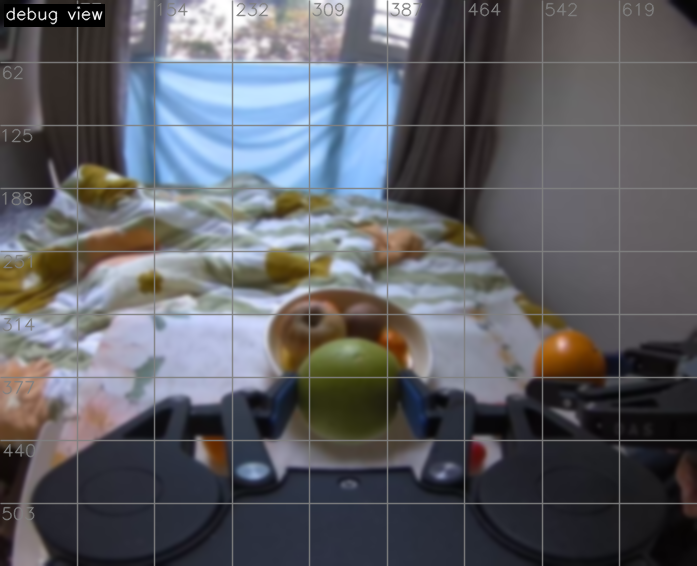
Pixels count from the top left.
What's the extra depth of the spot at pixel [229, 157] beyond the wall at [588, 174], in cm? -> 59.7
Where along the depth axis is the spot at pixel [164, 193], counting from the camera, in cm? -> 95.0
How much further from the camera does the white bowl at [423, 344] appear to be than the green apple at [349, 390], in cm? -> 26.6
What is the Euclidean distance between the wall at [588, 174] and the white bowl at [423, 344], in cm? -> 85.9
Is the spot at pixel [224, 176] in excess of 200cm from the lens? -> No
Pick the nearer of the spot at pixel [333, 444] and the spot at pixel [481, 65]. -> spot at pixel [333, 444]
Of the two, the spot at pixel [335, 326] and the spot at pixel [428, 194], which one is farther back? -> spot at pixel [428, 194]
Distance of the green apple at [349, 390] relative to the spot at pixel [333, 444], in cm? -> 20.3
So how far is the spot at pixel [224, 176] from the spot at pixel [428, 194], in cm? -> 97.2
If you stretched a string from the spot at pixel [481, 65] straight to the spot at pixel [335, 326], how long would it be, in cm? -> 140.7
